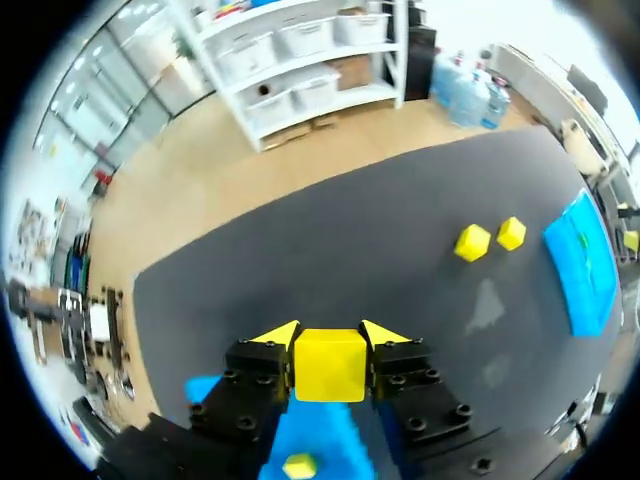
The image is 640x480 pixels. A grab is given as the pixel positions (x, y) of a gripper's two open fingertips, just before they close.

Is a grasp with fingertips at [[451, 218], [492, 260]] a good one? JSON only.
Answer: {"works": true}

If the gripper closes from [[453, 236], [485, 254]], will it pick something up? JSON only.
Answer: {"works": true}

